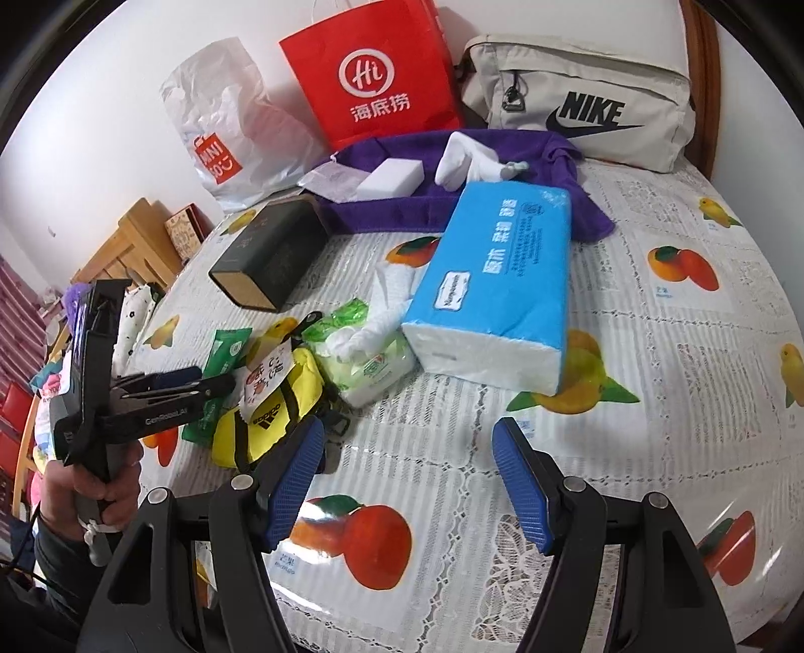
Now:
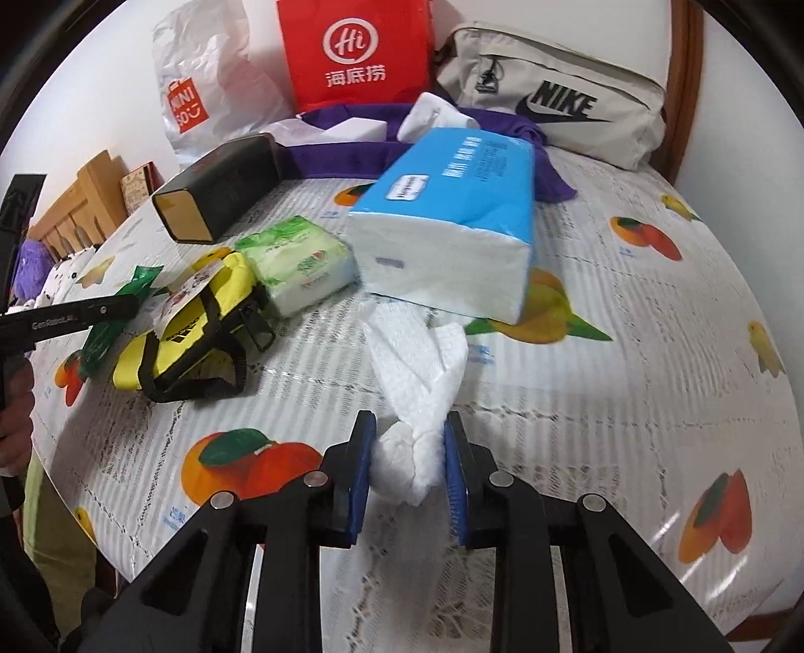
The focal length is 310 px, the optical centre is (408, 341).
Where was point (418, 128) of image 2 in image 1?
[454, 170]
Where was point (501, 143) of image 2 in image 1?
[536, 205]
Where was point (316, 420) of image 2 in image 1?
[395, 487]
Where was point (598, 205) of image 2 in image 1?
[636, 236]
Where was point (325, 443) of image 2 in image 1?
[403, 505]
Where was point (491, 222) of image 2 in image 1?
[527, 329]
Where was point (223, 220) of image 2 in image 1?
[283, 289]
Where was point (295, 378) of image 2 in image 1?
[375, 454]
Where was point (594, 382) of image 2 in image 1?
[617, 445]
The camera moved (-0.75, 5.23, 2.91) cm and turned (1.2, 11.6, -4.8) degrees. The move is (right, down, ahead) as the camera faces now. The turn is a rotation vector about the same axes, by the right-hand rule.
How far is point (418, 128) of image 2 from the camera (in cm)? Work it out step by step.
In image 1: (454, 170)
Lens distortion: too large to triangulate
Estimated depth ~ 27.2 cm
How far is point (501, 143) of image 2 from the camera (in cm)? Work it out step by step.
In image 1: (536, 205)
Lens distortion: too large to triangulate
Estimated depth ~ 17.7 cm
